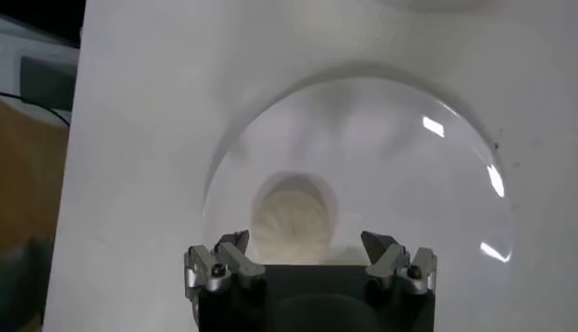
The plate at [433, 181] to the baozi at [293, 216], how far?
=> 15.5 cm.
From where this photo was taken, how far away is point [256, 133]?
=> 29.0 cm.
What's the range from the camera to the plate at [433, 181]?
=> 31.6 cm.
